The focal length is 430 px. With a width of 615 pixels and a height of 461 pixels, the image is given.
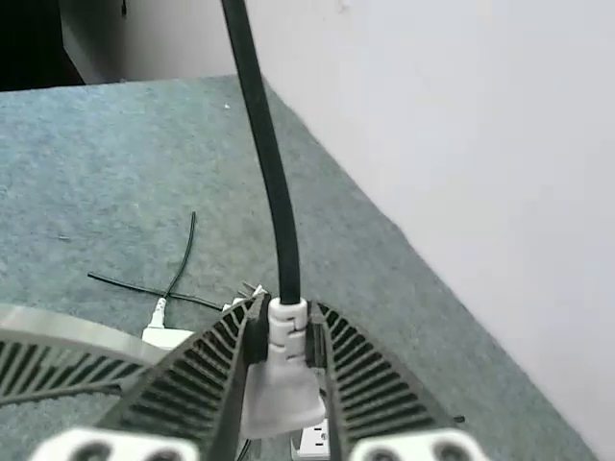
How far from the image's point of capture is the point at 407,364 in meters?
0.465

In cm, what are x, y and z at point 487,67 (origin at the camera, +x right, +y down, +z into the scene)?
(17.7, -16.9, 45.0)

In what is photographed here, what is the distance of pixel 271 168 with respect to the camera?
11.9 centimetres

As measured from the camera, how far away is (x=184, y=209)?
515 mm

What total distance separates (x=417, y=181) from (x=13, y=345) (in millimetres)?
508

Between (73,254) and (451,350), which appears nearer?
(73,254)

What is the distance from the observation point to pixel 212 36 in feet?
2.794

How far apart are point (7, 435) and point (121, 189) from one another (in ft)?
0.906

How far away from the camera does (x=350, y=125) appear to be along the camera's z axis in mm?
633

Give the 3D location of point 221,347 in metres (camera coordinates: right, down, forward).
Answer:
(-0.023, 0.028, 0.104)

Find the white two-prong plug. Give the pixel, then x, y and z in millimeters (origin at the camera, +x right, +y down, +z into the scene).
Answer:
(277, 385), at (-11, 45, 125)

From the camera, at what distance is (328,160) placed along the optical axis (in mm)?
657

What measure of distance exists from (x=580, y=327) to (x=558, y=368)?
0.064m

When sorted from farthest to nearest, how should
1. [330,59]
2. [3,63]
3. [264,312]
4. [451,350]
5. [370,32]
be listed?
[3,63], [330,59], [370,32], [451,350], [264,312]

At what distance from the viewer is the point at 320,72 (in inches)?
25.46

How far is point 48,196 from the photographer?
47.5 cm

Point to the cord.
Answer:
(271, 192)

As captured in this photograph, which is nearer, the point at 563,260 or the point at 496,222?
the point at 563,260

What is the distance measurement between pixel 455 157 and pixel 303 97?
0.291 m
